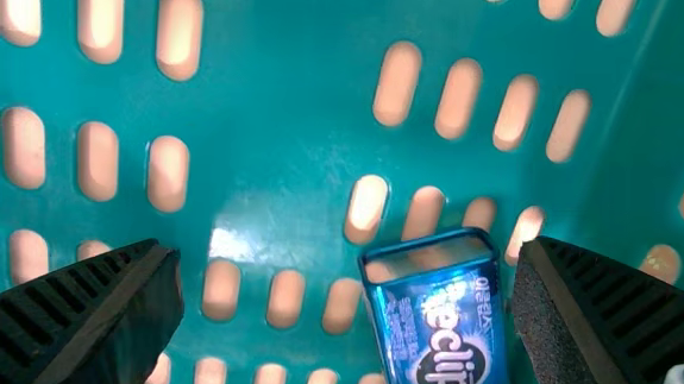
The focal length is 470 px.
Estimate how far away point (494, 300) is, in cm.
13.3
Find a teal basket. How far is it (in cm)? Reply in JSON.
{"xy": [620, 136], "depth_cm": 13.8}
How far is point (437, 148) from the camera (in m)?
0.136
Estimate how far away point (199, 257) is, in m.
0.140
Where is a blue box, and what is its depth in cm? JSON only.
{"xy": [432, 287], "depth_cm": 12.9}
